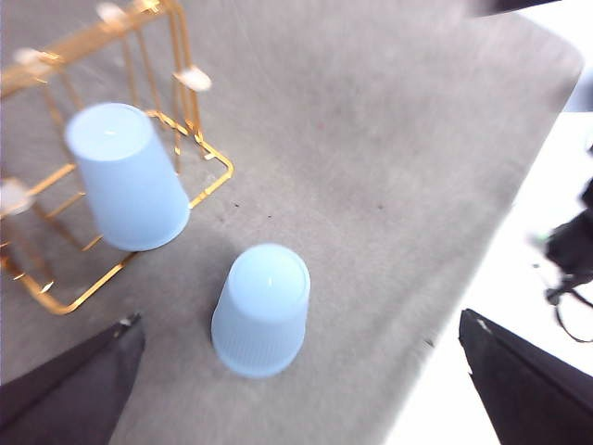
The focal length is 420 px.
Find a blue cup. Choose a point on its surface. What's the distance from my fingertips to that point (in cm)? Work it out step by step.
Where the fingertips would meet: at (306, 323), depth ≈ 12.3 cm
Blue cup: at (139, 203), depth ≈ 33.5 cm
Forward = object depth - fingertip depth = 33.5 - 12.3 = 21.2 cm
Right of the fingertips ≈ -13.1 cm
Down from the fingertips ≈ -4.5 cm
Straight-line distance = √(forward² + right² + down²) = √(21.2² + (-13.1)² + (-4.5)²) = 25.3 cm
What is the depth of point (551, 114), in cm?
62.5
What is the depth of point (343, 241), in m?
0.46
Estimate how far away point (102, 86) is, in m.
0.52
